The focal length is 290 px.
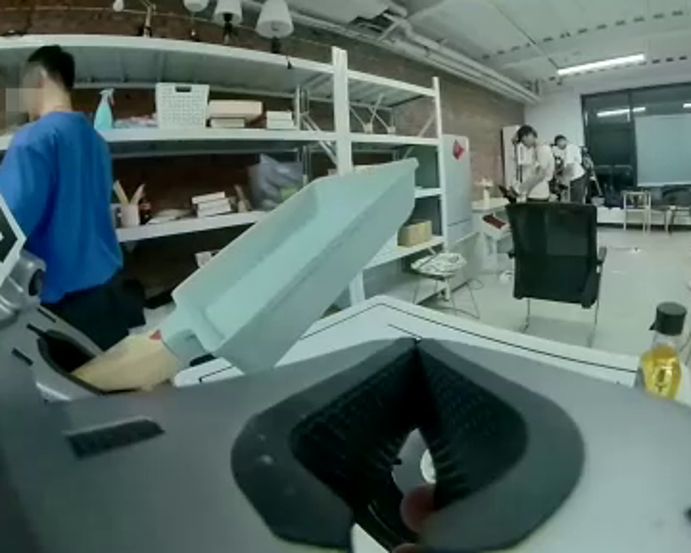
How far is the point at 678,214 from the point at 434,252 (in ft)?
14.13

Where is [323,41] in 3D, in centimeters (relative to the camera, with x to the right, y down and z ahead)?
(-30.2, -203.9, 206.7)

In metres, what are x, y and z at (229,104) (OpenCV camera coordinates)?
(-0.601, -0.786, 1.238)

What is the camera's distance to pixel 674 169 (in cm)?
247.9

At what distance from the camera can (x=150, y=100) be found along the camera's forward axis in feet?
5.13

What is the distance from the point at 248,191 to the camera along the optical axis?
62.19 inches

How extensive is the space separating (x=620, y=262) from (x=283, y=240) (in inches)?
150.80

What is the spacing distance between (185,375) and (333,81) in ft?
6.03

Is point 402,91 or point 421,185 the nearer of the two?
point 402,91

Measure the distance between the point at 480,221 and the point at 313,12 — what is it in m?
2.69

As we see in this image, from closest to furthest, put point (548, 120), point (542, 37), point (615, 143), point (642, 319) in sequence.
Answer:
point (642, 319) < point (542, 37) < point (615, 143) < point (548, 120)

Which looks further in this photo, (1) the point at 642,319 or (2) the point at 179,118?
(1) the point at 642,319

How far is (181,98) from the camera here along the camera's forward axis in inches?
46.83

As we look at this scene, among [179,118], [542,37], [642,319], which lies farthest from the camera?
[542,37]

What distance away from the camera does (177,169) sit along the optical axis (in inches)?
71.02

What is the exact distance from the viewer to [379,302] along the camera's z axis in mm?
881

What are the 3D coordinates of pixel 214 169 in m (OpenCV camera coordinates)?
(-0.951, -0.698, 1.933)

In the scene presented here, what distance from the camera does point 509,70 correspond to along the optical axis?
130.71 inches

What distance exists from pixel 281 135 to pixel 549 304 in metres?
2.40

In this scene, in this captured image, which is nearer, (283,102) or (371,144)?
(283,102)

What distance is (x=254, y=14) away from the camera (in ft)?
5.67

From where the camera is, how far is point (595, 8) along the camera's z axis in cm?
142.5

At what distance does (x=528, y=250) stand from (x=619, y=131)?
170.85 inches
